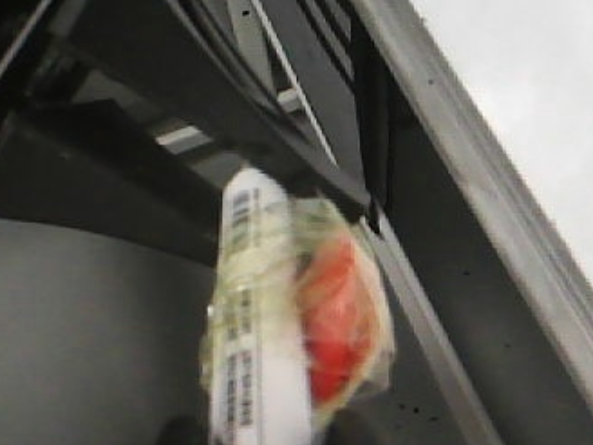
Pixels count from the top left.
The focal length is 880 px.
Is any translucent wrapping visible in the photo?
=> Yes, translucent wrapping is visible in the photo.
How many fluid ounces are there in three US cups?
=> There are 24 US fluid ounces in three US cups.
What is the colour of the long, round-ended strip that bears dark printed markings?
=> The strip is white.
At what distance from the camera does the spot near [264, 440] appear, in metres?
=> 0.111
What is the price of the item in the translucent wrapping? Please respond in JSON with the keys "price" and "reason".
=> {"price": null, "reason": "The price of the item cannot be determined from the photo."}
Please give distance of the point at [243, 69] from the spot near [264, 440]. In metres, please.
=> 0.095
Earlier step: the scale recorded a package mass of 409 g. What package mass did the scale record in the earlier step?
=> The scale recorded a package mass of 409 g.
